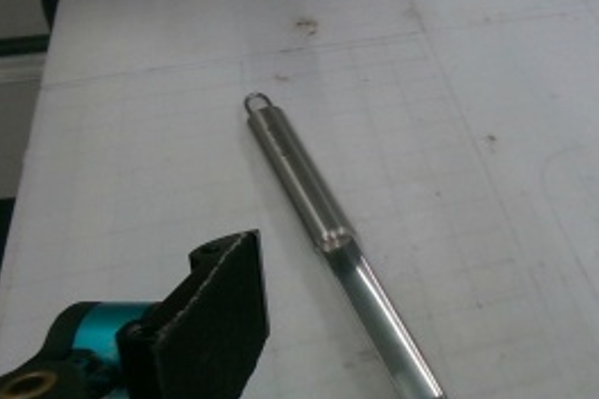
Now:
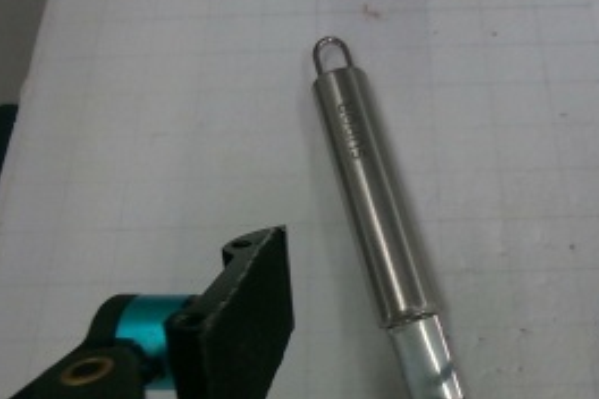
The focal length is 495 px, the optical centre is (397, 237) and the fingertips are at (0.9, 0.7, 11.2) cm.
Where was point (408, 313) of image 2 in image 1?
[329, 239]
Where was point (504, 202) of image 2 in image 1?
[389, 174]
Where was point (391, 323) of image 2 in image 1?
[319, 245]
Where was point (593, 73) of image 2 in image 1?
[435, 94]
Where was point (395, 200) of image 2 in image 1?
[315, 178]
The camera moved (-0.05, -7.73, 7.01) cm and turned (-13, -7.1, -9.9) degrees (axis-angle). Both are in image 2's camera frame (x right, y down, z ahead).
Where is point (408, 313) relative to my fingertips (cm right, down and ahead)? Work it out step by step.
Match in image 1: (329, 239)
Lens distortion: small
Without the rotation = (329, 239) rotated by (13, 7.1, 9.9) degrees = (400, 119)
Disparity in y = 119 - 313 = -194 px
Pixels from centre = 119 - 237 = -118 px
Depth = (focal length * move down - pixels from centre * move ahead) / disparity = (495 * (-7.73) - (-118) * 7.01) / (-194) = (-3826.35 - (-827.18)) / (-194) = -2999.17 / (-194) = 15.5 cm
Right of the camera = (x - centre x) * depth / focal length = (408 - 397) * 15.5 / 495 = 0.3 cm
Down from the camera = (y - centre y) * depth / focal length = (313 - 237) * 15.5 / 495 = 2.4 cm
Offset = (right, down, depth) - fingertips = (0.3, 2.4, 15.5) - (0.9, 0.7, 11.2) = (-0.6, 1.7, 4.3) cm
Between the fingers? no
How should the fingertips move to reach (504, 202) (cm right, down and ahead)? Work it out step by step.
Match in image 1: (389, 174)
Lens distortion: small
Without the rotation = (389, 174) rotated by (13, 7.1, 9.9) degrees = (474, 59)
Disparity in y = 59 - 202 = -143 px
Pixels from centre = 59 - 237 = -178 px
Depth = (focal length * move down - pixels from centre * move ahead) / disparity = (495 * (-7.73) - (-178) * 7.01) / (-143) = (-3826.35 - (-1247.78)) / (-143) = -2578.57 / (-143) = 18.0 cm
Right of the camera = (x - centre x) * depth / focal length = (504 - 397) * 18.0 / 495 = 3.9 cm
Down from the camera = (y - centre y) * depth / focal length = (202 - 237) * 18.0 / 495 = -1.3 cm
Offset = (right, down, depth) - fingertips = (3.9, -1.3, 18.0) - (0.9, 0.7, 11.2) = (3.0, -2.0, 6.8) cm
Between the fingers? no
